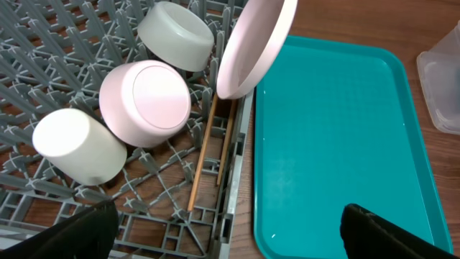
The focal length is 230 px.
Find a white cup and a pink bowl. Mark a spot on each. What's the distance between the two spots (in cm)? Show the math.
White cup: pixel (79, 146), depth: about 24.0 cm
Pink bowl: pixel (146, 101), depth: about 27.7 cm
Offset in the image plane: about 7.7 cm
Depth offset = 27.7 - 24.0 = 3.7 cm
Straight-line distance = sqrt(offset in the image plane^2 + depth offset^2) = sqrt(7.7^2 + 3.7^2) = 8.5 cm
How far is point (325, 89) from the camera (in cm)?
44.9
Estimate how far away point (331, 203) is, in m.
0.369
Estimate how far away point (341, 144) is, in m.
0.409
